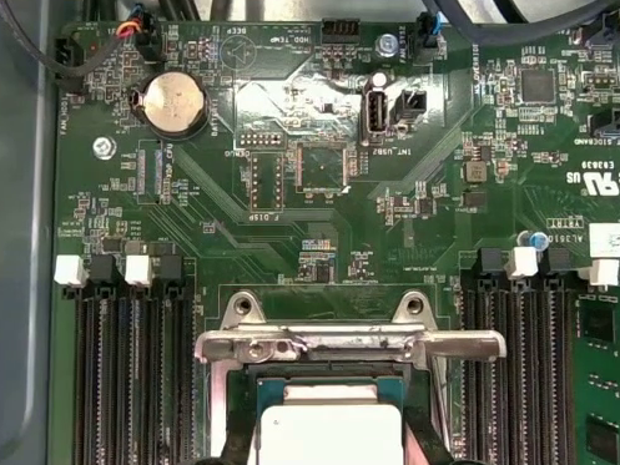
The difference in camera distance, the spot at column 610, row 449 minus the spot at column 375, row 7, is -1.6 inches.
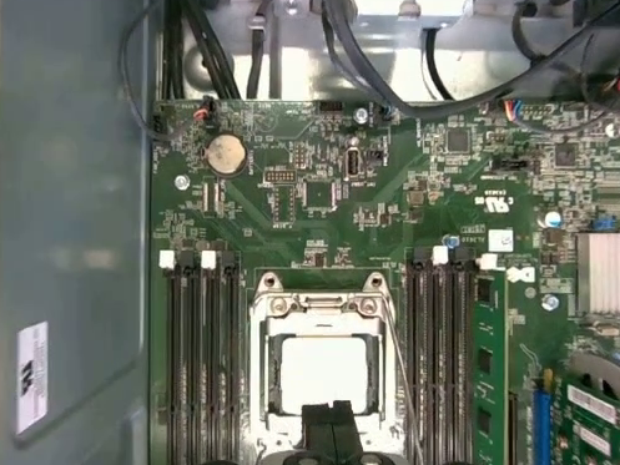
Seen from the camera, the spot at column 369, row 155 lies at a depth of 10.3 inches.
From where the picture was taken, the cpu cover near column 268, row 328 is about 9.9 inches away.
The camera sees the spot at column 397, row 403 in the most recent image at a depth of 10.2 inches.
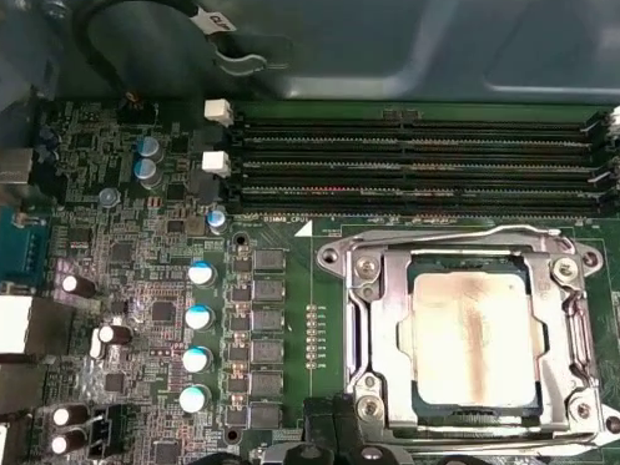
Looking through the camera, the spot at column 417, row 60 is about 6.9 inches away.
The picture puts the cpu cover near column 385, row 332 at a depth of 6.5 inches.
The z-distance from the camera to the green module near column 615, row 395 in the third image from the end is 5.6 inches.
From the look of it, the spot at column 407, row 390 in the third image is 6.3 inches from the camera.
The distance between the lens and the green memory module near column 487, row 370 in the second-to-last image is 9.6 inches.
